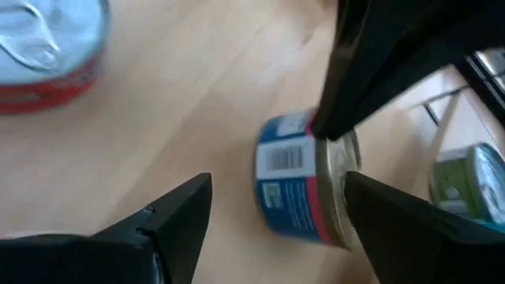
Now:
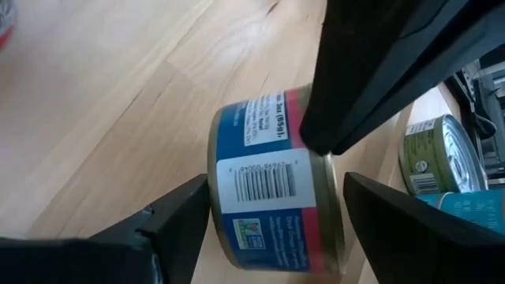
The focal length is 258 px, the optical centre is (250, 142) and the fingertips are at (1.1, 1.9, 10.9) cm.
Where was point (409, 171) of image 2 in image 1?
[440, 197]
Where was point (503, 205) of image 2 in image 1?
out of view
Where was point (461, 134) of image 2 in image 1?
[500, 164]
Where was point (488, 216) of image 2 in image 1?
out of view
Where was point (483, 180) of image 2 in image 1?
out of view
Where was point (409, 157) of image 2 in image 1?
[440, 183]
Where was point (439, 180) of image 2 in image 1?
[471, 208]
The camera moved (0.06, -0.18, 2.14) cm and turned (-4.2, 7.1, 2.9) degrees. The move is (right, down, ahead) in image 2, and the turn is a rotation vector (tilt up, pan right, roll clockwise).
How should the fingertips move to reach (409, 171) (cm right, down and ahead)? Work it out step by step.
Same point in image 1: (440, 197)
Lens distortion: small
With the camera's turn undone = (440, 197) rotated by (4.2, -7.1, -2.9) degrees = (395, 166)
Disparity in x = 395 - 409 = -14 px
Pixels from centre = 395 - 250 = 145 px
Depth = (focal length * move right - pixels from centre * move ahead) / disparity = (258 * 0.06 - 145 * 2.14) / (-14) = (15.48 - 310.3) / (-14) = -294.82 / (-14) = 21.1 cm
Right of the camera ~ 13.2 cm
Down from the camera ~ 2.4 cm
From the fingertips = (right, down, depth) - fingertips = (13.2, 2.4, 21.1) - (1.1, 1.9, 10.9) = (12.1, 0.5, 10.2) cm
Between the fingers? no
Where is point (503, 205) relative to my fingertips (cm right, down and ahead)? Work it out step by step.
Same point in image 1: out of view, so can't triangulate
Estimated depth ~ 13.9 cm
Right of the camera ~ 13.8 cm
Down from the camera ~ 3.4 cm
From the fingertips = (right, down, depth) - fingertips = (13.8, 3.4, 13.9) - (1.1, 1.9, 10.9) = (12.7, 1.5, 3.0) cm
Between the fingers? no
